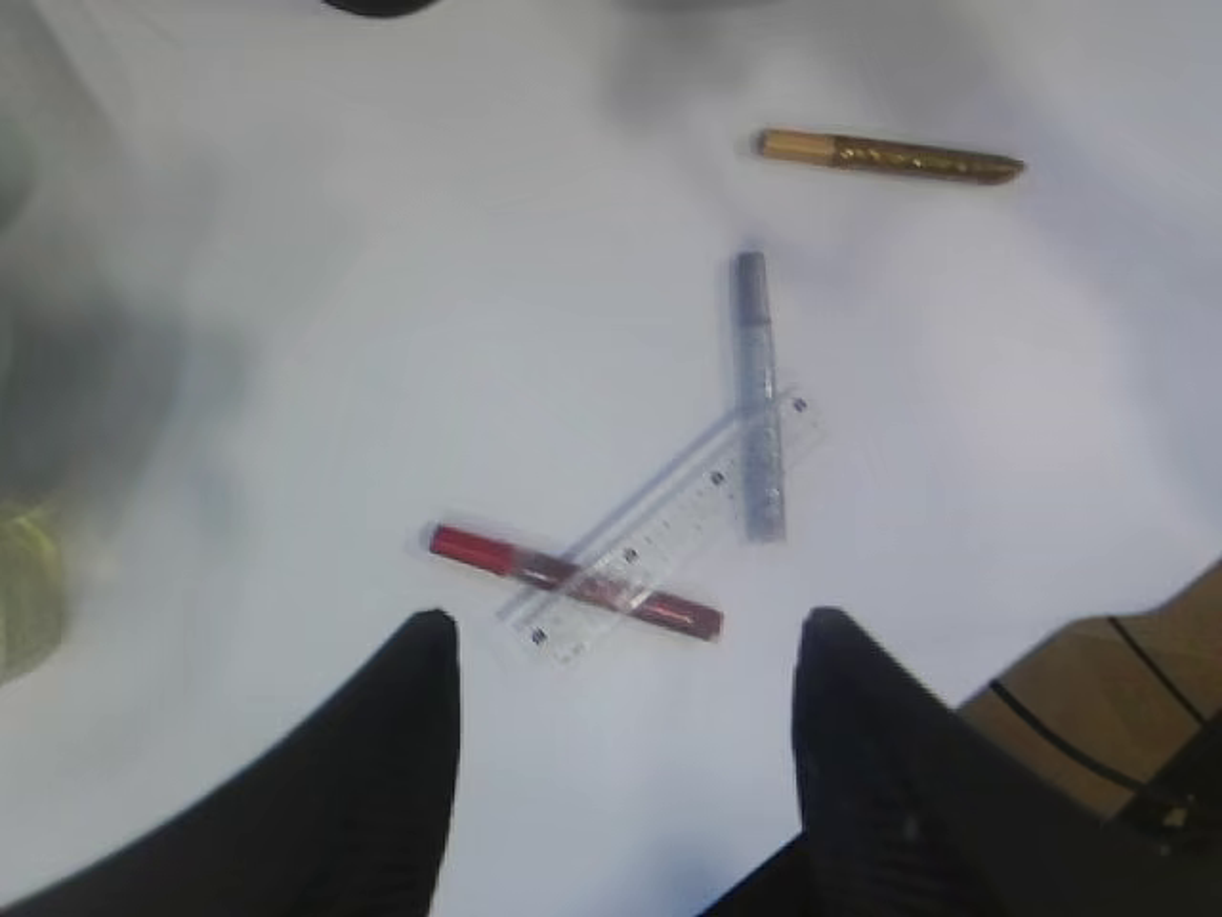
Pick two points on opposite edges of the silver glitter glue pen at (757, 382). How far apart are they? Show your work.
Real span ≈ 12.7 cm
Opposite edges: (750, 252), (766, 540)
Span in the image = √((766 - 750)² + (540 - 252)²) = 288 px
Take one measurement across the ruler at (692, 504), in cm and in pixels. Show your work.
Real span ≈ 16.7 cm
Opposite edges: (519, 646), (812, 407)
Span in the image = √((812 - 519)² + (646 - 407)²) = 378 px
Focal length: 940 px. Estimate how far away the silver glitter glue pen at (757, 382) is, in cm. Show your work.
Depth = focal length × real span / span in the image = 940 × 12.7 / 288 = 41.5 cm
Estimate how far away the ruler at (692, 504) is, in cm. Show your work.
Depth = focal length × real span / span in the image = 940 × 16.7 / 378 = 41.5 cm
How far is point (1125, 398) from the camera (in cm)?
46.1
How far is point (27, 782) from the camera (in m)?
0.35
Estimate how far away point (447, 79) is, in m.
0.40
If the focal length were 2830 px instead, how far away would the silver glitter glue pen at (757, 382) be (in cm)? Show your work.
Depth = focal length × real span / span in the image = 2830 × 12.7 / 288 = 124.8 cm
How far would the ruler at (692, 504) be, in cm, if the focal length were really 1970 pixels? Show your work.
Depth = focal length × real span / span in the image = 1970 × 16.7 / 378 = 87.0 cm
